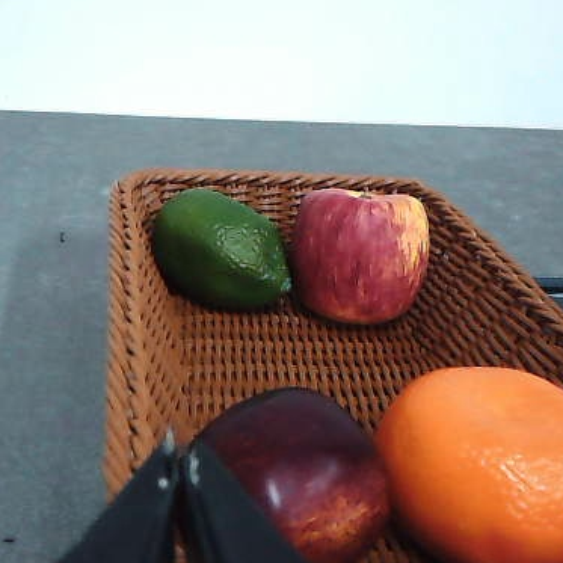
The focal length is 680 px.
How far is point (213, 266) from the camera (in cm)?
35.4
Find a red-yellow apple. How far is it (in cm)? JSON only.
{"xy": [361, 255], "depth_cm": 33.6}
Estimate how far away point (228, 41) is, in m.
0.679
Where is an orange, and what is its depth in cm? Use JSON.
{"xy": [500, 467], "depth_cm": 21.1}
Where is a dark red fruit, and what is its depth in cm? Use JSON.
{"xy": [304, 474], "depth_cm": 20.1}
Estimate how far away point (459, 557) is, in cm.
21.9
